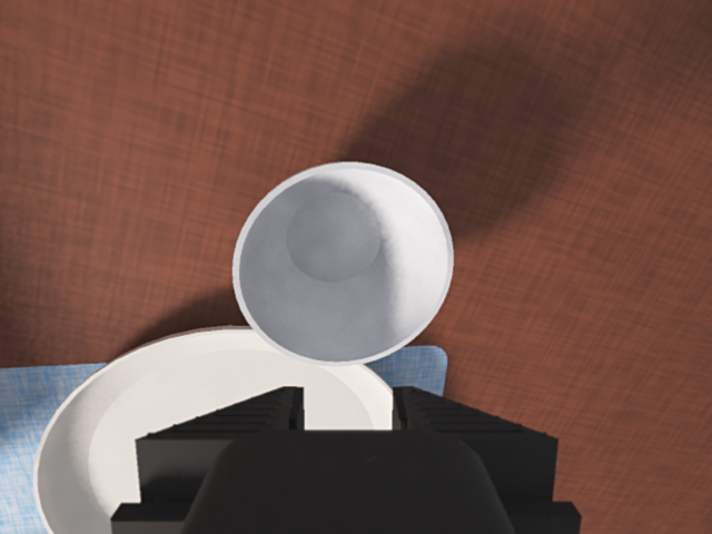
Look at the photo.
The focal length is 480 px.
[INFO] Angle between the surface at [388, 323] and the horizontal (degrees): 69°
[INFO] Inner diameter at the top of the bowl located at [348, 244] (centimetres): 8.6 cm
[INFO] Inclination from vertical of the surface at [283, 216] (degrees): 35°
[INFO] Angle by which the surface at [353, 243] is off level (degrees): 0°
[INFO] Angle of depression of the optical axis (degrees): 64°
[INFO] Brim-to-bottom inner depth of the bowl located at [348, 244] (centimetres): 4.1 cm
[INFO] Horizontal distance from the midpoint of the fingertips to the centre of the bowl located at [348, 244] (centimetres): 2.9 cm
